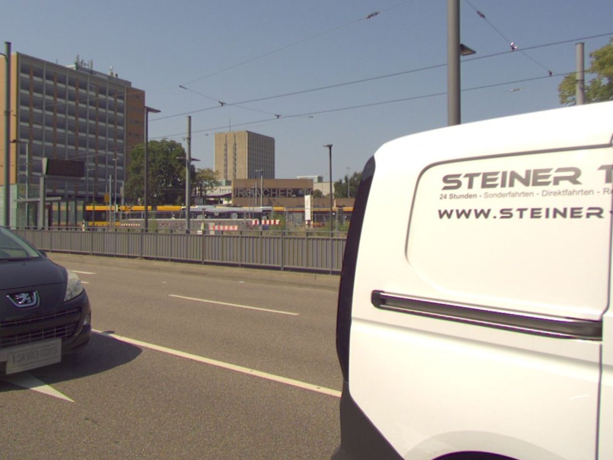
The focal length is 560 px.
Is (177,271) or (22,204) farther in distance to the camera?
(22,204)

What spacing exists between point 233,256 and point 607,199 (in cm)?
1315

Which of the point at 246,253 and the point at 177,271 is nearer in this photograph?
the point at 246,253

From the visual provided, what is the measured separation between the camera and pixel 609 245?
1.58 m

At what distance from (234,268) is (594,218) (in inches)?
520

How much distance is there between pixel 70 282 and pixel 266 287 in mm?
7591

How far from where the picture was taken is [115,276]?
574 inches

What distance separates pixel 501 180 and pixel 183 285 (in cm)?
1138

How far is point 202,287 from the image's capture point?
1250 centimetres

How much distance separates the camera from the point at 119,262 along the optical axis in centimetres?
1739

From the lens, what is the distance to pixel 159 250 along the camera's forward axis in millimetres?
16315

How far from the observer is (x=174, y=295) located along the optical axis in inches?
431

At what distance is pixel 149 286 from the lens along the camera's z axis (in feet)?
40.9

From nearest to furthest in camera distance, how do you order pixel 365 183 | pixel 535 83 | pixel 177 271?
pixel 535 83, pixel 365 183, pixel 177 271

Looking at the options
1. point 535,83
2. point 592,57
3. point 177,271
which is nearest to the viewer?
point 592,57

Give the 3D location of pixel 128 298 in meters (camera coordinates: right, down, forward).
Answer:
(-3.27, 1.22, 10.05)

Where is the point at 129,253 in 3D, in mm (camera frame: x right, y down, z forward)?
(-5591, 713, 17246)

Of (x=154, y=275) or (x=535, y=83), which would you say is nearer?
(x=535, y=83)

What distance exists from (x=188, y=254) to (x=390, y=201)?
1393 cm

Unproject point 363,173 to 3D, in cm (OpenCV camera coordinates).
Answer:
(21, -21, 217)

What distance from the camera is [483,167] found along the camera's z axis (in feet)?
6.23

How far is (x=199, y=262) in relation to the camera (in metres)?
15.3

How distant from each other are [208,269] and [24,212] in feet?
115
